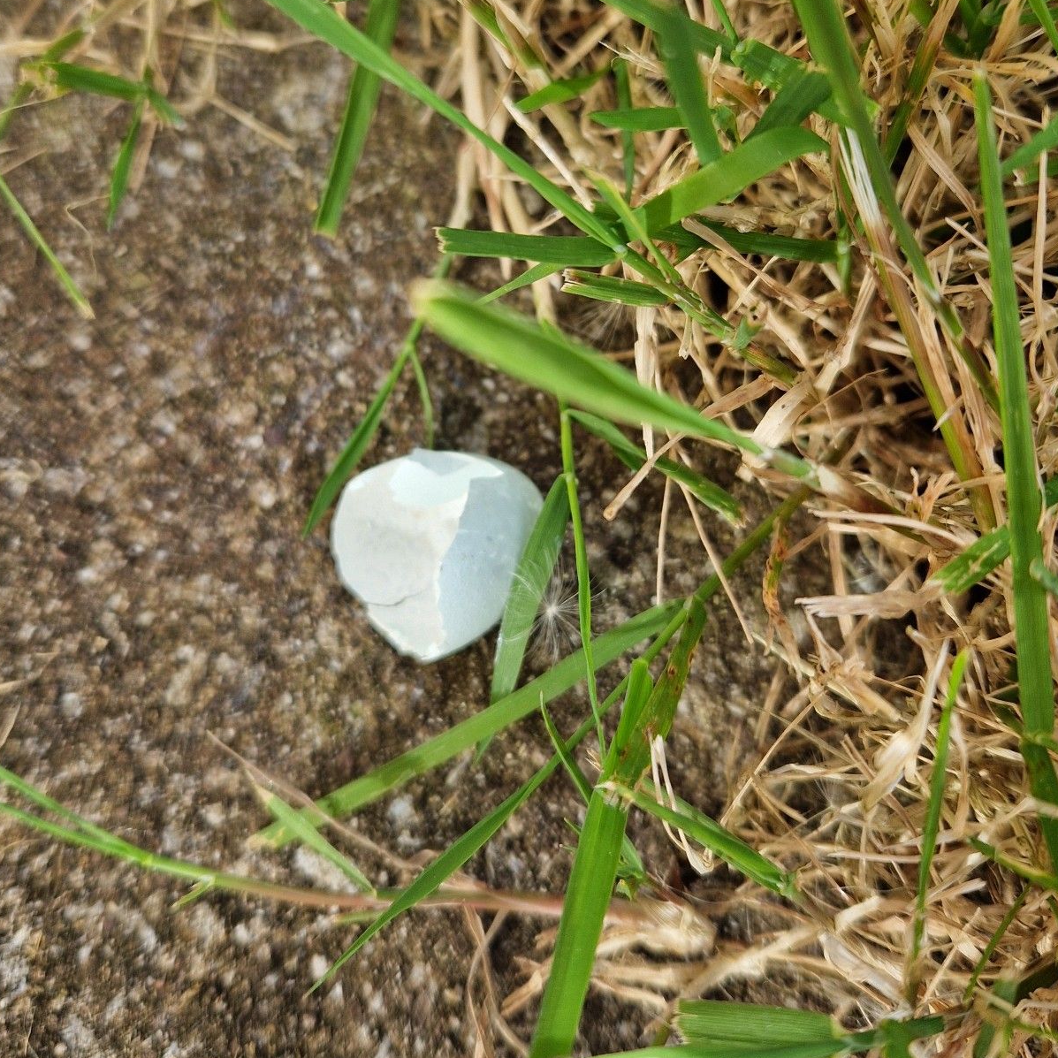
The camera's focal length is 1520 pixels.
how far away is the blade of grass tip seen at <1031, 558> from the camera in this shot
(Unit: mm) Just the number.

123

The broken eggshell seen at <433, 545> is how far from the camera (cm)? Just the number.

15.7

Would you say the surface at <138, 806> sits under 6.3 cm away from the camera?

no

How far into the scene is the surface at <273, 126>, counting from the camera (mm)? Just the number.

179

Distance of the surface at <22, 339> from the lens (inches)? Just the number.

6.7

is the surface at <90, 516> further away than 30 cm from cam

no

